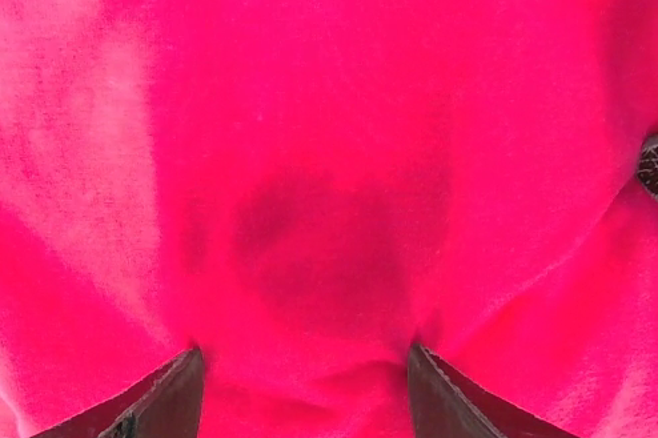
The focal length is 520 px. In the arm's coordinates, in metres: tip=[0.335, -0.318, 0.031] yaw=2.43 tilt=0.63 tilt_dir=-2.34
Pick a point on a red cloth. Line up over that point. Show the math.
Red cloth: pixel (296, 176)
Going straight down, the gripper lands at: (302, 362)
Offset right in the image ≈ -0.002 m
Offset up in the image ≈ 0.053 m
Image right, in the arm's axes = (cos(yaw), sin(yaw)) = (cos(2.43), sin(2.43)) = (-0.757, 0.653)
Image up, in the arm's axes = (-sin(yaw), cos(yaw)) = (-0.653, -0.757)
Move = offset right × image right + offset up × image up = -0.002 × (-0.757, 0.653) + 0.053 × (-0.653, -0.757) = (-0.033, -0.041) m
Target = tip + move = (0.335, -0.318) + (-0.033, -0.041) = (0.302, -0.359) m
Length of the move = √((-0.033)² + (-0.041)²) = 0.053 m
Already lined up (within 0.02 m)? 0.053 ≥ 0.02, so no
